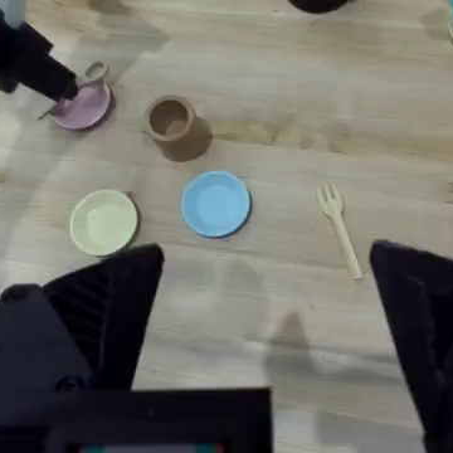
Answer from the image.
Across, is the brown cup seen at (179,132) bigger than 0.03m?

Yes.

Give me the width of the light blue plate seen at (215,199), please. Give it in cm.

~7.7cm.

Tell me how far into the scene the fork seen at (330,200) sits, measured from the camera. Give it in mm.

~521mm.

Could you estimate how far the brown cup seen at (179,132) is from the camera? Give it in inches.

~19.7in.

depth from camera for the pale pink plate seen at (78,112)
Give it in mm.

~583mm.

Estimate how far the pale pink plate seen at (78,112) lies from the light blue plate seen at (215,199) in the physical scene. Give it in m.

~0.217m.

